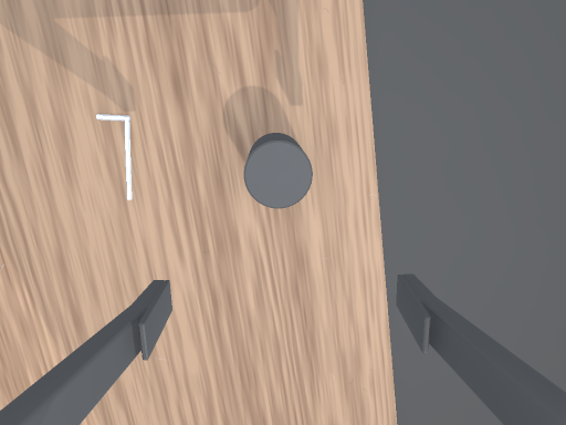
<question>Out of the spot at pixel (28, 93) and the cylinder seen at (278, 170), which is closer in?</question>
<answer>Should be the cylinder seen at (278, 170).</answer>
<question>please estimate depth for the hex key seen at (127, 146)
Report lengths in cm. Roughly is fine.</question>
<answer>Close to 29 cm.</answer>
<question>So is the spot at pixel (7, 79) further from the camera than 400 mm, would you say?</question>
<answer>No.</answer>
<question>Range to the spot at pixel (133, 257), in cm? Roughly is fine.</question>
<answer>About 31 cm from the camera.</answer>
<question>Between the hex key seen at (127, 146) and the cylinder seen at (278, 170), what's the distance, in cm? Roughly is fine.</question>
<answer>Somewhere around 12 cm.</answer>
